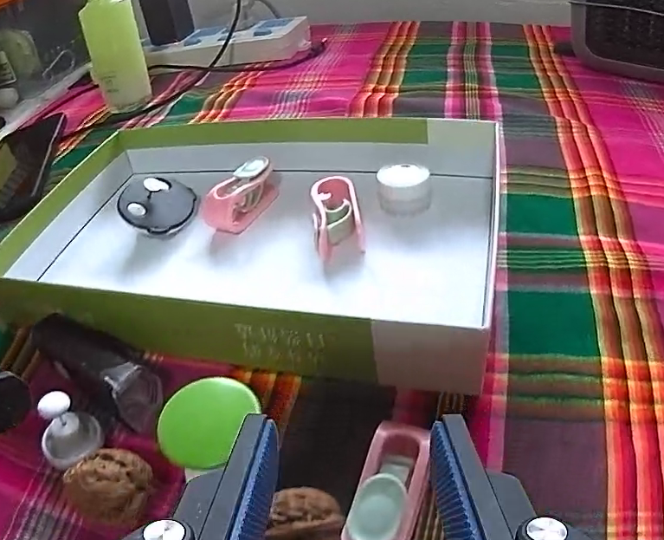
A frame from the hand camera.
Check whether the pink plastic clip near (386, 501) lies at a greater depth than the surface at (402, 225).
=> No.
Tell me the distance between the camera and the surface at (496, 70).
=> 41.4 centimetres.
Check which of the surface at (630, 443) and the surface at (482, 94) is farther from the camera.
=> The surface at (482, 94).
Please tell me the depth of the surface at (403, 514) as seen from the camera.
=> 13.4 centimetres.
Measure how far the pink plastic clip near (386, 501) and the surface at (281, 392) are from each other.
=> 7.1 centimetres.
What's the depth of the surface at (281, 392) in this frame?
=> 19.6 centimetres.
